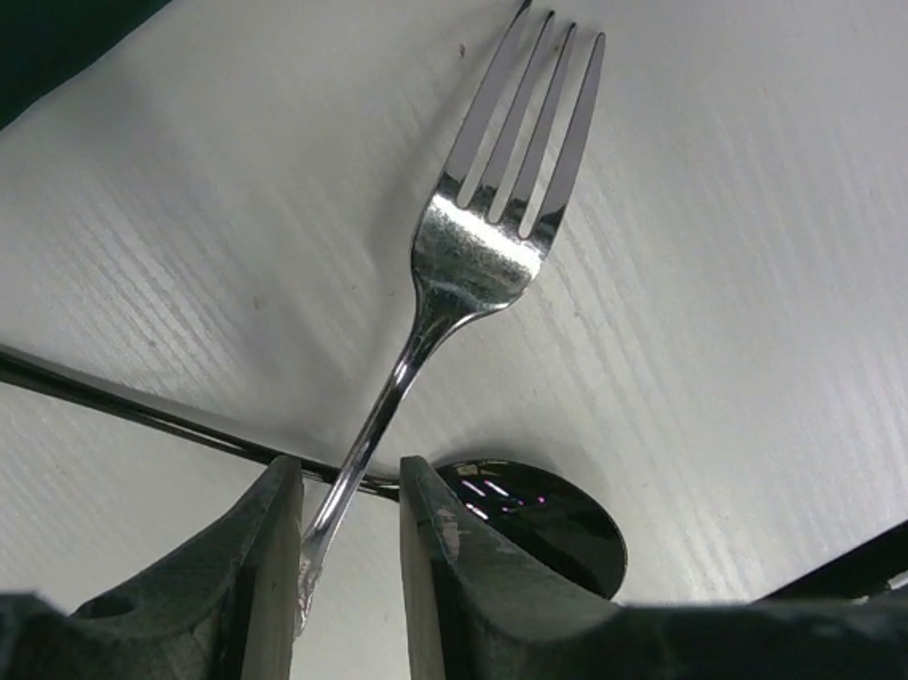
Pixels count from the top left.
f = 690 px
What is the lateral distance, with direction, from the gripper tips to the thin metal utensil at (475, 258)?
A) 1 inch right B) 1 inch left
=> A)
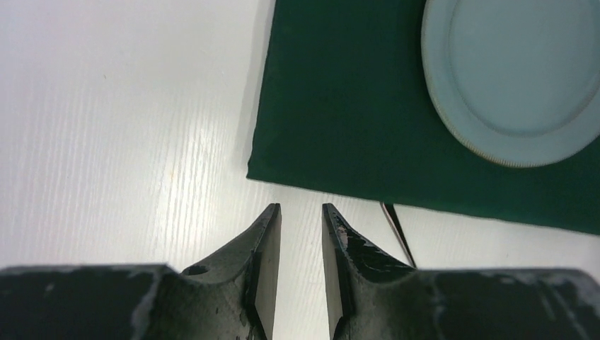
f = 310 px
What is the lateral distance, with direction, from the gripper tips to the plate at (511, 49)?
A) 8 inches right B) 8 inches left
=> A)
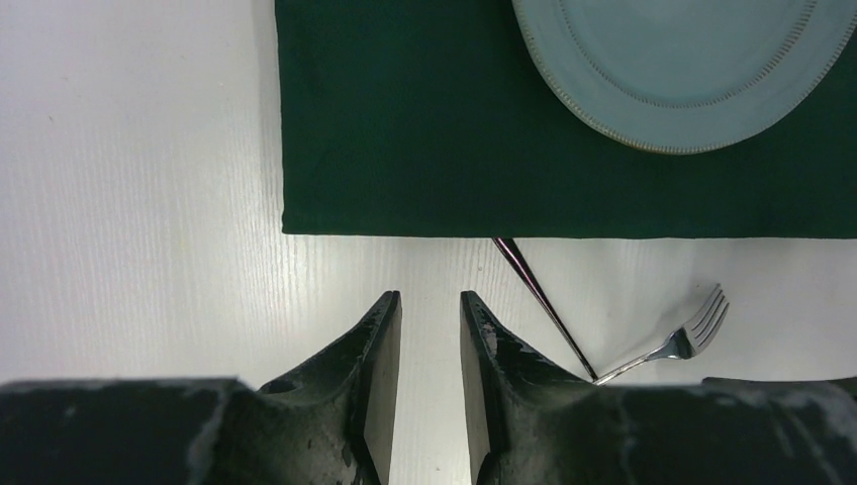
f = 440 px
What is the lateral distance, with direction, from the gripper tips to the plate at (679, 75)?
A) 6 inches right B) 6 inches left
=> A)
